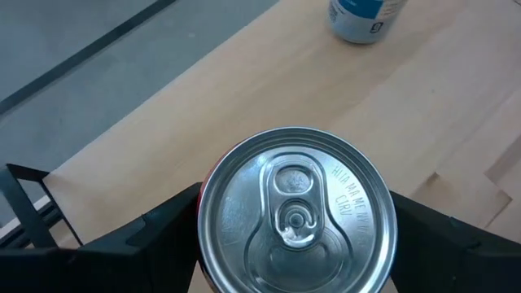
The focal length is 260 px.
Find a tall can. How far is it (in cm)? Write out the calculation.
Location: (297, 232)
Endpoints: (199, 209), (393, 209)
Size in pixels = 393 − 199 = 194 px
Actual size ≈ 5.4 cm
Distance = focal length × actual size ÷ size in pixels = 260 × 5.4 ÷ 194 = 7.2 cm
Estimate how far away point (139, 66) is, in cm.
136.3
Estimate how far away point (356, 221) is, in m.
0.072
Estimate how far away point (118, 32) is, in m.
1.422
